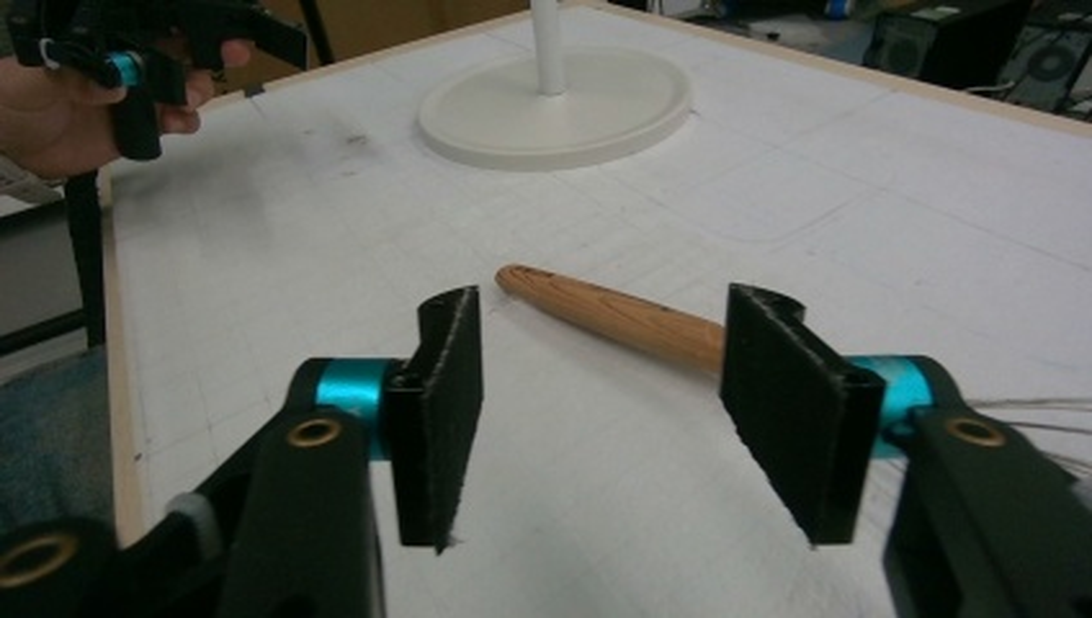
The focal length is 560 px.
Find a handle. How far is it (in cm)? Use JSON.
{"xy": [668, 333], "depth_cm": 21.3}
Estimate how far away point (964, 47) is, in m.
1.44
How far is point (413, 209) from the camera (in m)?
0.34
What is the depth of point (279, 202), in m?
0.37
